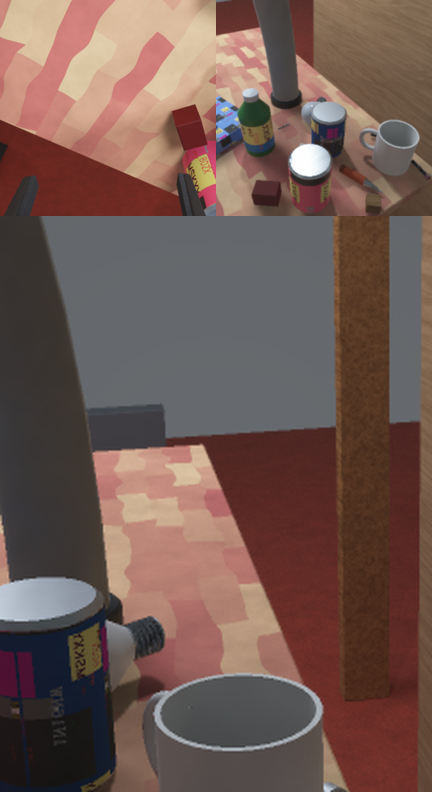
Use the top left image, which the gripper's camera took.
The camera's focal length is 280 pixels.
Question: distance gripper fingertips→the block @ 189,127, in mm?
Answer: 237

